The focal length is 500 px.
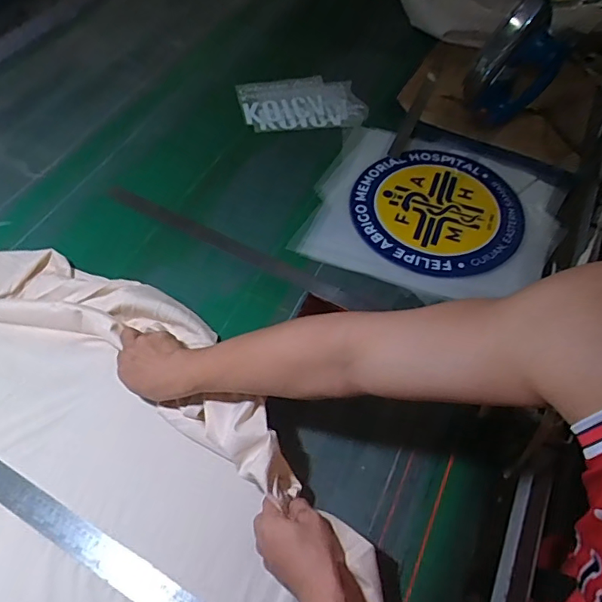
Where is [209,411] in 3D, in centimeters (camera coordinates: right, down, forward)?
(-11.0, 13.3, 60.3)

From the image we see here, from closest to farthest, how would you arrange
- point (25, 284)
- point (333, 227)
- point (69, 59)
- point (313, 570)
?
point (313, 570) → point (25, 284) → point (333, 227) → point (69, 59)

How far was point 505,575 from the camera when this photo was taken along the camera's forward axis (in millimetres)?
550

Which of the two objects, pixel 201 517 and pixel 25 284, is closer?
pixel 201 517

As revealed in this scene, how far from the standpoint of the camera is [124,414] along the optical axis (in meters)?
0.653

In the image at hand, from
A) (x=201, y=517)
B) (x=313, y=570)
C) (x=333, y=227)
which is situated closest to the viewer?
(x=313, y=570)

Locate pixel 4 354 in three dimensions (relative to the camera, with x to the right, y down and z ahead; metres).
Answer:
(-0.409, 0.074, 0.693)

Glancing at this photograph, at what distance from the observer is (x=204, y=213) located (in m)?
0.867

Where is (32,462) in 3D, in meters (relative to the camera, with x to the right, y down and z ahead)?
(-0.334, 0.200, 0.626)

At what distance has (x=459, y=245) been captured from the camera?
2.730 feet

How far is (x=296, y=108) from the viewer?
1.032 metres

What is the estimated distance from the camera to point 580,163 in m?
0.960

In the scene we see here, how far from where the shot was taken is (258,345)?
0.522 m

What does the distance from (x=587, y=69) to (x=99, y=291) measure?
3.834 ft

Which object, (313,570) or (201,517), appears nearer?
(313,570)

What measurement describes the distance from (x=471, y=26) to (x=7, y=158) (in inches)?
42.95

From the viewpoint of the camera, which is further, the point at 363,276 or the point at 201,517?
the point at 363,276

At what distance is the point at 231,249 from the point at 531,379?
0.556 m

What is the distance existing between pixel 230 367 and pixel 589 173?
0.822 meters

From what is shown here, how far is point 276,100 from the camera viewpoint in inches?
40.97

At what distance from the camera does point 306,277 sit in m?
0.776

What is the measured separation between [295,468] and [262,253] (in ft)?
1.142

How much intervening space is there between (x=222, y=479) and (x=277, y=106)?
744 millimetres
